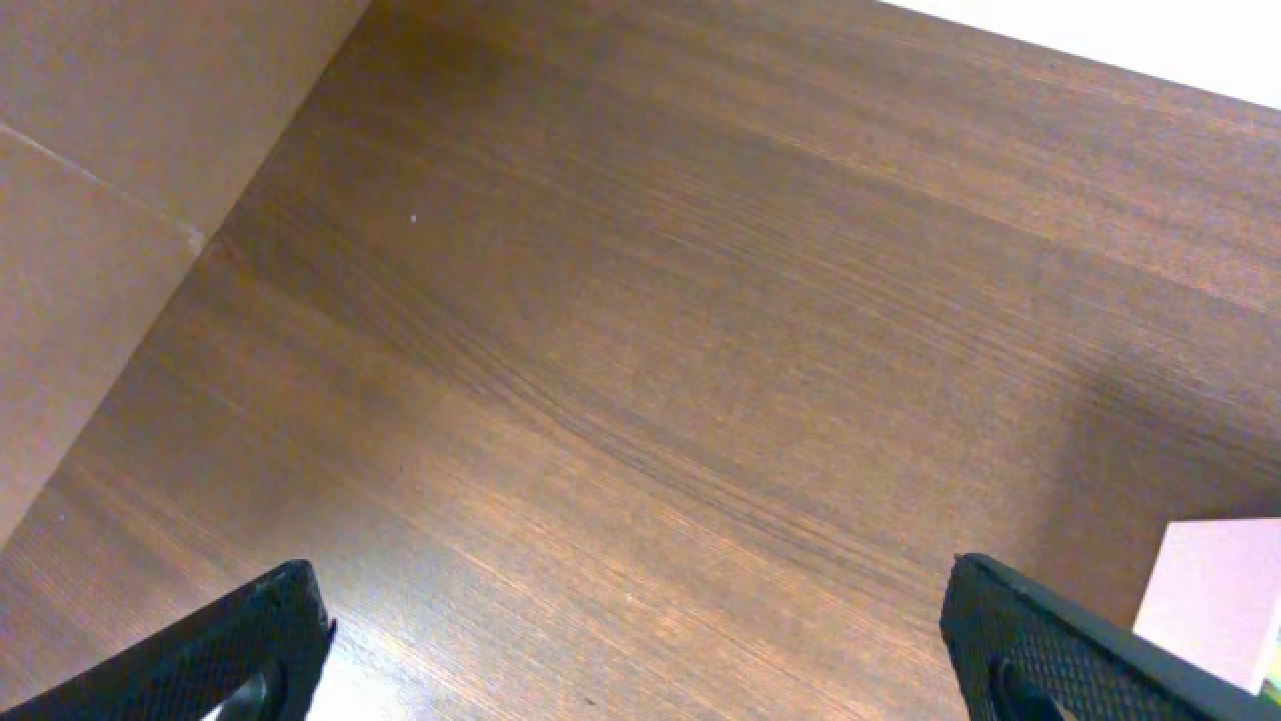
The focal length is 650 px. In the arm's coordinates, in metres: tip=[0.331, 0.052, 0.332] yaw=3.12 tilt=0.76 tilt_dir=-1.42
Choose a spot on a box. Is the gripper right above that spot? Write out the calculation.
Box: at (1225, 587)
Spot straight below the gripper: (725, 566)
Offset right in the picture ≈ 0.247 m
Offset up in the picture ≈ -0.008 m
Picture right, in the arm's axes = (cos(yaw), sin(yaw)) = (cos(3.12), sin(3.12)) = (-1.000, 0.022)
Picture up, in the arm's axes = (-sin(yaw), cos(yaw)) = (-0.022, -1.000)
Move = offset right * picture right + offset up * picture up = 0.247 * (-1.000, 0.022) + (-0.008) * (-0.022, -1.000) = (-0.247, 0.013) m
Goal = tip + move = (0.331, 0.052) + (-0.247, 0.013) = (0.084, 0.065) m
Distance to move = sqrt((-0.247)^2 + 0.013^2) = 0.247 m
Lined up (within 0.02 m)? 0.247 >= 0.02, so no
